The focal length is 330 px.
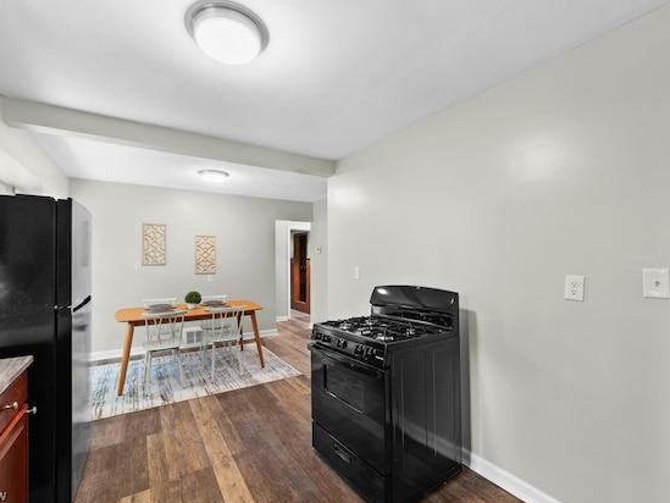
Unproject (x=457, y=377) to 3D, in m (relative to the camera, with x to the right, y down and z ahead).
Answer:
(0.79, 0.82, 2.14)

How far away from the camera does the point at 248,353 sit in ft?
15.2

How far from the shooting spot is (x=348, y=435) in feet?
6.51

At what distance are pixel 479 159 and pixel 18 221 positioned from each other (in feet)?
8.58

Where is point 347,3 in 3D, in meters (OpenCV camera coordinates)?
(0.05, -1.04, 1.37)

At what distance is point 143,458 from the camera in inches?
88.3

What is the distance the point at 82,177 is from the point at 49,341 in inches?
138

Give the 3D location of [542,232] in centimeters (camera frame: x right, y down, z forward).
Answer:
(115, -11, 183)

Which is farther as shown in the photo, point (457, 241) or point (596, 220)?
point (457, 241)

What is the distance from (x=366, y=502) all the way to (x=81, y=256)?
2.20m

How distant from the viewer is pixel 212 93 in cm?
210

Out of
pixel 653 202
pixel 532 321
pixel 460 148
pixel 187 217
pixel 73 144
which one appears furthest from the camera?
pixel 187 217

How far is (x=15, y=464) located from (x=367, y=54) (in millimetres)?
2574

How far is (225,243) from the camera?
5.40 meters

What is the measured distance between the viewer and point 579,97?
1689 mm

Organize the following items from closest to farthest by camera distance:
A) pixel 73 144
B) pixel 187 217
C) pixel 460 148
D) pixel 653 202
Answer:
pixel 653 202
pixel 460 148
pixel 73 144
pixel 187 217

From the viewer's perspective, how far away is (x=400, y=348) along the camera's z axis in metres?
1.80

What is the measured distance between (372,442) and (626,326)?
4.46ft

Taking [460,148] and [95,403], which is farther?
[95,403]

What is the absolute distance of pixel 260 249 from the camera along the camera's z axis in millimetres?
5711

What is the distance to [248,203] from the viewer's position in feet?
18.4

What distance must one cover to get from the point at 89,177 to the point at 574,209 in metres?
5.19

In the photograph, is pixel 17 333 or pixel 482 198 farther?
pixel 482 198
